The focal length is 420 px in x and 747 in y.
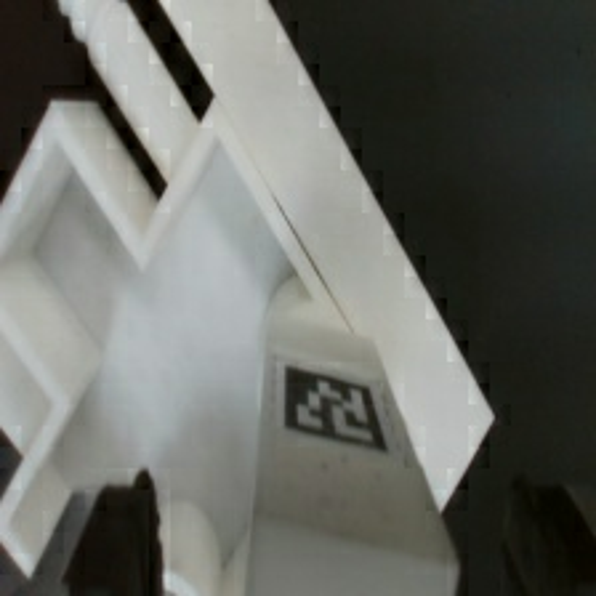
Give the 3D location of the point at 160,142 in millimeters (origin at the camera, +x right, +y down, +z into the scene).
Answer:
(-43, -26, 128)

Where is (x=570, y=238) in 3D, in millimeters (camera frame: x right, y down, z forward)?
(100, -12, 158)

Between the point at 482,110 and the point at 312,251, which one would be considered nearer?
the point at 312,251

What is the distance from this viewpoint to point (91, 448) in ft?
0.503

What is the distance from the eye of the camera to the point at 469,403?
0.440 ft

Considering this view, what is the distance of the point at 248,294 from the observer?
150 mm

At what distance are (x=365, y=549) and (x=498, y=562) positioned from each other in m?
0.136

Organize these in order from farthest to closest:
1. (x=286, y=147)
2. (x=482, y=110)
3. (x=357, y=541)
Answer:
1. (x=482, y=110)
2. (x=286, y=147)
3. (x=357, y=541)

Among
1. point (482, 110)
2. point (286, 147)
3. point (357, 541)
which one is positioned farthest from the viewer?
point (482, 110)

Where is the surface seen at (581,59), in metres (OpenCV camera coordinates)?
(0.099, -0.047, 0.149)

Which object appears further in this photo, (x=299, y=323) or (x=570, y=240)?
(x=570, y=240)

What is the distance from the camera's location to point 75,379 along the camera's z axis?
13.3cm

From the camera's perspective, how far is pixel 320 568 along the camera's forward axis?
65 mm

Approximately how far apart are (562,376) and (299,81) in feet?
0.409

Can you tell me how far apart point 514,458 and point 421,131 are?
84 millimetres

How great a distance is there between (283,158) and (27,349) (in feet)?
0.265

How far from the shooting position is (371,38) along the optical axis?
14.3 cm

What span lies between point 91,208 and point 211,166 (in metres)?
0.041

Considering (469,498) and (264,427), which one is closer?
(264,427)

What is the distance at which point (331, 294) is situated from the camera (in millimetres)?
126

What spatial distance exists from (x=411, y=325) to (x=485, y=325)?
0.158 ft

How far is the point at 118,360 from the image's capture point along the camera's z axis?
15.0 cm

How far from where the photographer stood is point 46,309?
0.136m
